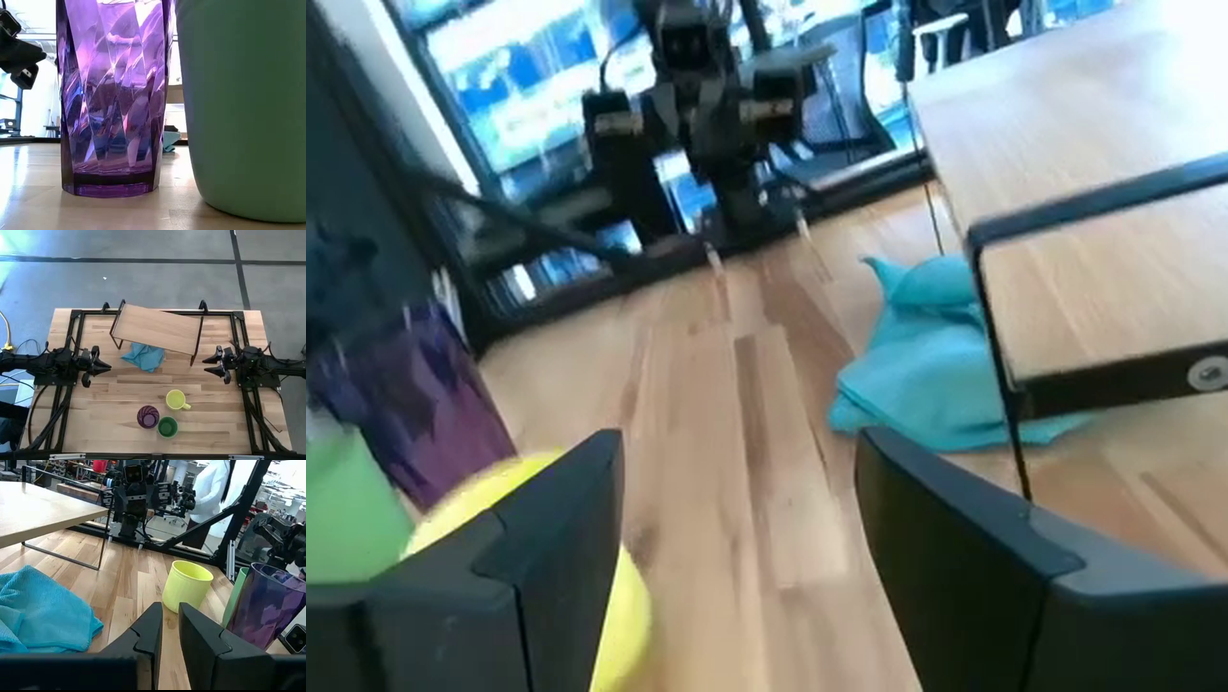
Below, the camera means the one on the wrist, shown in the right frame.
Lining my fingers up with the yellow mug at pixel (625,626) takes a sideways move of 39 mm left.
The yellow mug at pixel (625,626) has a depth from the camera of 280 mm.
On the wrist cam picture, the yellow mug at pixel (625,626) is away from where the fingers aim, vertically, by 160 mm down.
